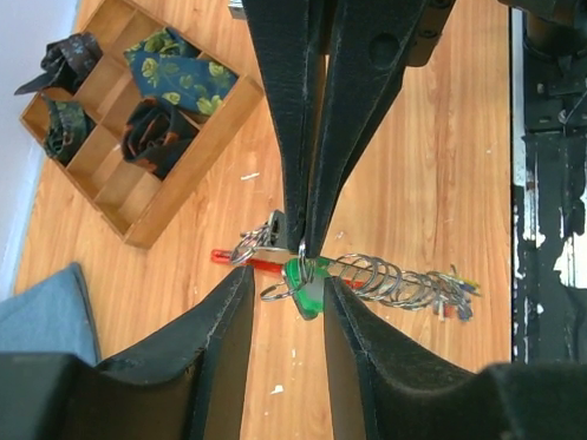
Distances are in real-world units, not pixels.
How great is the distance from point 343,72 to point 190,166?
0.48 meters

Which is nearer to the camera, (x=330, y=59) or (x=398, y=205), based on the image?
(x=330, y=59)

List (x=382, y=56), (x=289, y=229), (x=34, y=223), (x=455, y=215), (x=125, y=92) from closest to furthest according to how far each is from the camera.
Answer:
(x=382, y=56) → (x=289, y=229) → (x=455, y=215) → (x=125, y=92) → (x=34, y=223)

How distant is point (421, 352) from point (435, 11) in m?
0.11

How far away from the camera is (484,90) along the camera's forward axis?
48.0 centimetres

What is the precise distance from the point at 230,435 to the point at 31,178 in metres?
0.79

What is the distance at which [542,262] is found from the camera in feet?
1.37

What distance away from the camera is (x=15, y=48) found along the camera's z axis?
747mm

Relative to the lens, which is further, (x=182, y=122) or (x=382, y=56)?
(x=182, y=122)

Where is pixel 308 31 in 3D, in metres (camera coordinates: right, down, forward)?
(0.004, -0.049, 0.119)

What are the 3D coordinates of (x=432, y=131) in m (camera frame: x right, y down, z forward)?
(0.148, -0.094, 0.492)

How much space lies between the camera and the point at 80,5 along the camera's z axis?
84.4 cm

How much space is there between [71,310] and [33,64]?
1.460 feet

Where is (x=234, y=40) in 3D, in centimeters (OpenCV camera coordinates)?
(-8.3, -25.3, 64.8)

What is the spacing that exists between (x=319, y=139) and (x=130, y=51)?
0.56 metres

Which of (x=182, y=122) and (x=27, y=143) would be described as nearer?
(x=182, y=122)

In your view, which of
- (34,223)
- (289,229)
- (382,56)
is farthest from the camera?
(34,223)

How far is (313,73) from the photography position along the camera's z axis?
5.07 inches

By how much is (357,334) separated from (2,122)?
815 millimetres

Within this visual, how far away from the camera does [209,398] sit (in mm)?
76

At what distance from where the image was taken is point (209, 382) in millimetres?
76

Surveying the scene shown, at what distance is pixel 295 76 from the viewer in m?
0.13

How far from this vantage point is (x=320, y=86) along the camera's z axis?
0.13 m
